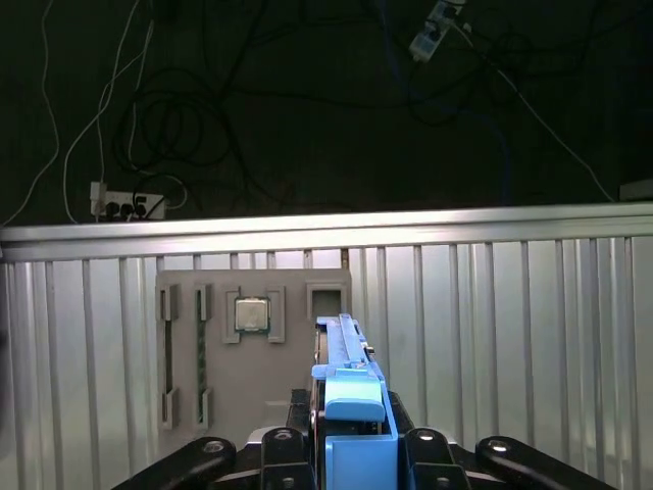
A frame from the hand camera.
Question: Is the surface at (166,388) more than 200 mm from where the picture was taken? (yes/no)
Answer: Yes

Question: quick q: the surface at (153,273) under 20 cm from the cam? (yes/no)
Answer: No

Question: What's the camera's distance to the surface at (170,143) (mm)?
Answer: Around 1246 mm.

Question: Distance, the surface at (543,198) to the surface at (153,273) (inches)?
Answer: Around 48.1 in.

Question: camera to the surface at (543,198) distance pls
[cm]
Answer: Around 126.5 cm.

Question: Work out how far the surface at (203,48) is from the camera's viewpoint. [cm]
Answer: It's 123.9 cm away.

